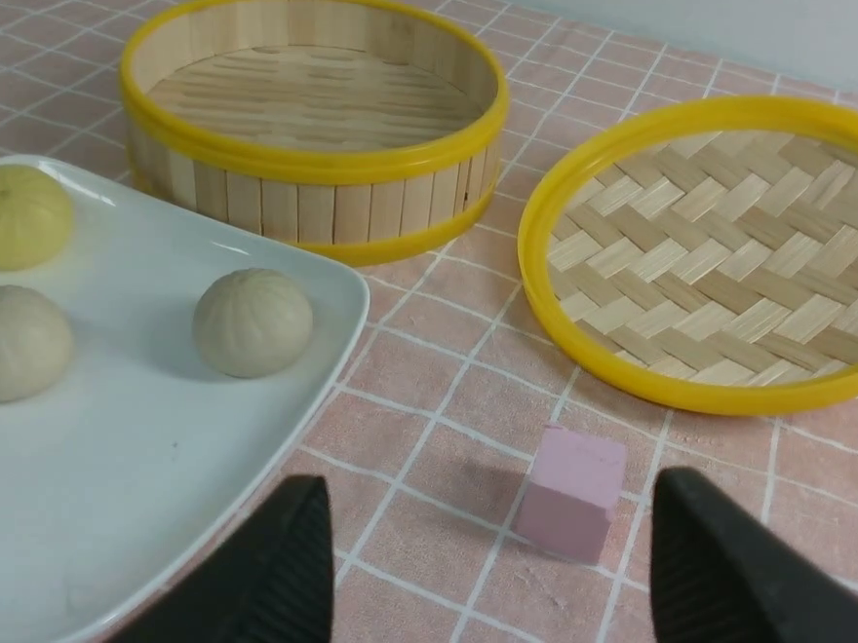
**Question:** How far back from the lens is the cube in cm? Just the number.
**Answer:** 33.4

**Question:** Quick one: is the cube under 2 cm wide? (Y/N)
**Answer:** N

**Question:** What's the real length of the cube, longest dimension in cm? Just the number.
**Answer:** 4.8

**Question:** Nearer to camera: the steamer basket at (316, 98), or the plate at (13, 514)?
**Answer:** plate

